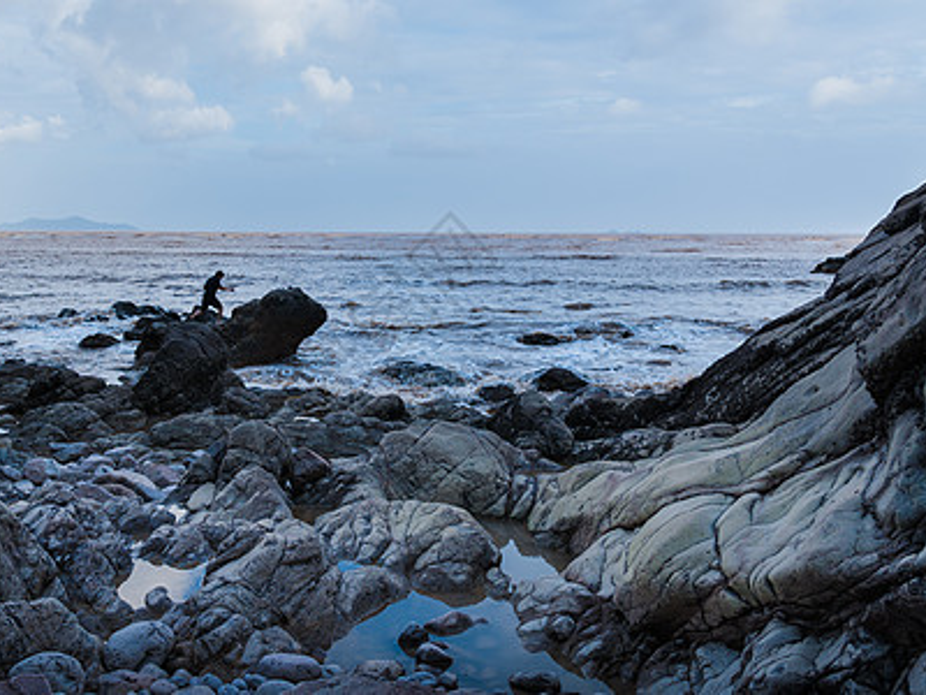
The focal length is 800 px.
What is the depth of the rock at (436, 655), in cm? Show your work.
Opposite edges: (414, 652), (453, 662)
Actual size ≈ 31.7 cm
Size in the image = √((453 − 414)² + (662 − 652)²) = 40 px
Depth = focal length × actual size / size in the image = 800 × 31.7 / 40 = 634.0 cm
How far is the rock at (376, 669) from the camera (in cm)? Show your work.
Opposite edges: (355, 669), (405, 673)
Actual size ≈ 37.6 cm
Size in the image = √((405 − 355)² + (673 − 669)²) = 50 px
Depth = focal length × actual size / size in the image = 800 × 37.6 / 50 = 601.6 cm
